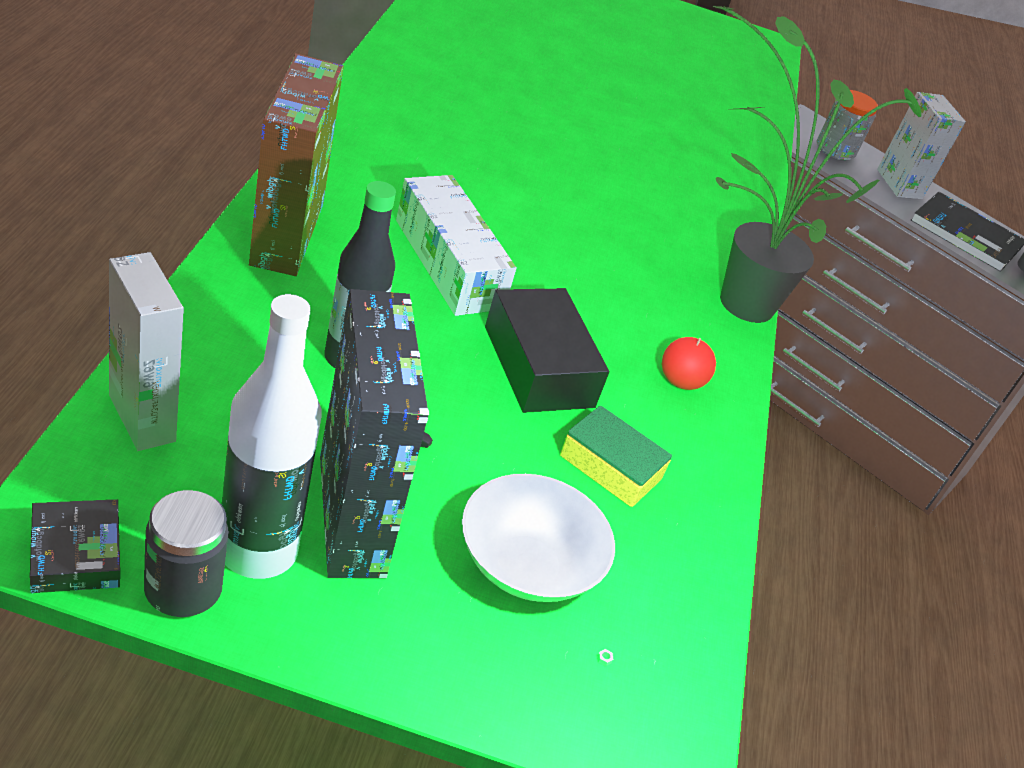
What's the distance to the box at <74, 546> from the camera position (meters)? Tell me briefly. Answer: Maybe 1.03 m.
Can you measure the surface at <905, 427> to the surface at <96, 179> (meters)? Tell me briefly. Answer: Approximately 1.87 m.
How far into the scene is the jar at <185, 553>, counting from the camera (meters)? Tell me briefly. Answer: Somewhere near 0.97 m.
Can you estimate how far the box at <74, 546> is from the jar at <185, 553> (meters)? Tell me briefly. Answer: roughly 0.13 m
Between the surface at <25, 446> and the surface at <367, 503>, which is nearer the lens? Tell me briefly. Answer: The closer one is the surface at <367, 503>.
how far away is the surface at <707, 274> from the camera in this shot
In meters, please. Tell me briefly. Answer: Close to 1.63 m.
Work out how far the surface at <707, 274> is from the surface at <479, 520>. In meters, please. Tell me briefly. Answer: I'd say 0.62 m.
